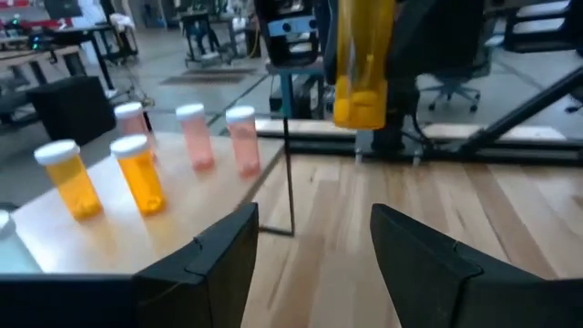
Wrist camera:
**Question:** Should I tell a person facing the camera to turn to their left from the pink medicine bottle at [189, 112] to find the white cap at [59, 150]?
**Answer:** No.

**Question:** If the white cap at [59, 150] were nudged slightly to the right from the camera's view, would the white cap at [59, 150] and the pink medicine bottle at [189, 112] end up closer together or further apart?
**Answer:** Closer together.

